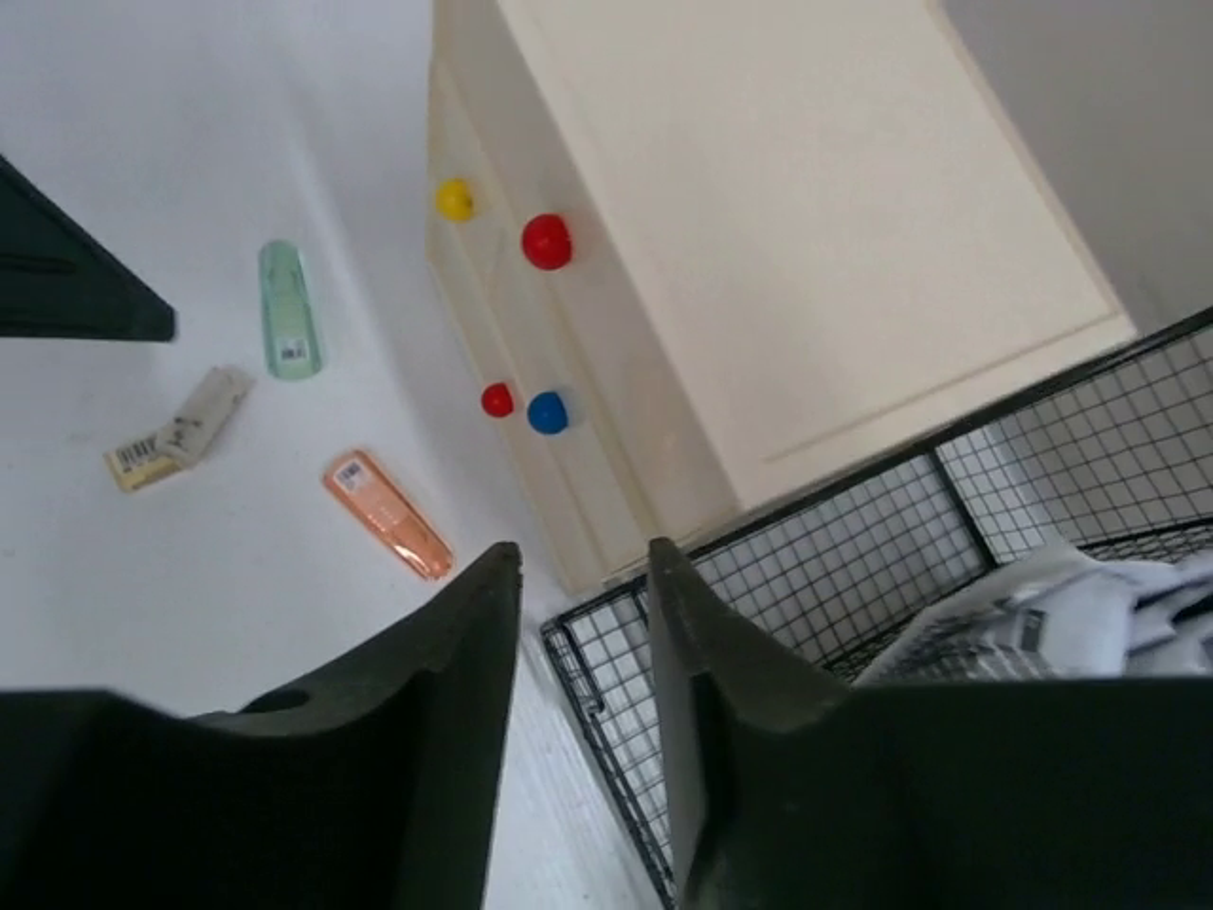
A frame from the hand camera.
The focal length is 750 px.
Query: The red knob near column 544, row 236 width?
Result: 1.7 cm
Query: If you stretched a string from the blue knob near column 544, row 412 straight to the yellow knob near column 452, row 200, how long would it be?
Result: 10.9 cm
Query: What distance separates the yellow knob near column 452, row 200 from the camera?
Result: 33.9 cm
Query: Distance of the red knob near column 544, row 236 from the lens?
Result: 25.3 cm
